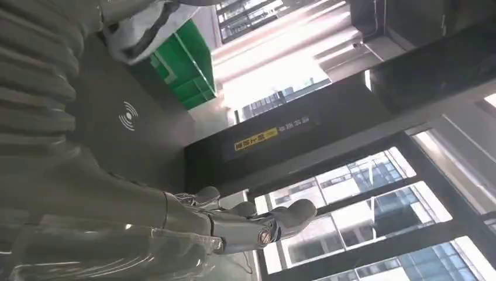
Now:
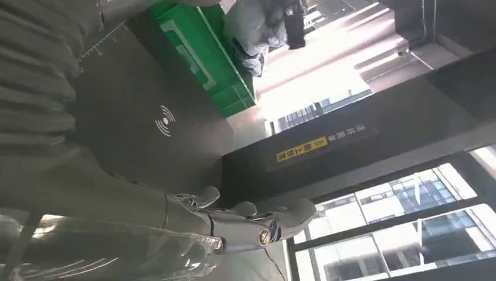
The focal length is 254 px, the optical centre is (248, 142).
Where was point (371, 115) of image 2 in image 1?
[315, 108]
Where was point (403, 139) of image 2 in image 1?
[338, 128]
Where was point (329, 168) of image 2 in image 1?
[279, 155]
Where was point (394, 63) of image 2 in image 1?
[350, 54]
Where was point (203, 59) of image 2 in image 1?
[163, 54]
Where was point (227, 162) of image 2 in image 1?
[188, 153]
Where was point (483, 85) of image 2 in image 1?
[399, 83]
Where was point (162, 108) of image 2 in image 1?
[125, 104]
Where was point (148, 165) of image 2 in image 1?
[114, 158]
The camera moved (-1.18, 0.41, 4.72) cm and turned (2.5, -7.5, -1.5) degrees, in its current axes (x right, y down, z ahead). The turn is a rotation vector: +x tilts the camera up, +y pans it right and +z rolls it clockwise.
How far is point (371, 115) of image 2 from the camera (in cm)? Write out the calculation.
In image 1: (315, 108)
Lens distortion: small
With the camera's turn undone = (315, 108) rotated by (-2.5, 7.5, 1.5) degrees = (352, 120)
Parallax in x = 352 − 371 = -19 px
Pixels from centre = 352 − 248 = 104 px
Depth = (focal length × move right − pixels from centre × move ahead) ÷ parallax = (254 × (-1.18) − 104 × 4.72) ÷ (-19) = (-299.72 − 490.88) ÷ (-19) = -790.6 ÷ (-19) = 41.6 cm
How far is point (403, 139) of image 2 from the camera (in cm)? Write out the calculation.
In image 1: (338, 128)
Lens distortion: small
With the camera's turn undone = (338, 128) rotated by (-2.5, 7.5, 1.5) degrees = (378, 142)
Parallax in x = 378 − 403 = -25 px
Pixels from centre = 378 − 248 = 130 px
Depth = (focal length × move right − pixels from centre × move ahead) ÷ parallax = (254 × (-1.18) − 130 × 4.72) ÷ (-25) = (-299.72 − 613.6) ÷ (-25) = -913.32 ÷ (-25) = 36.5 cm
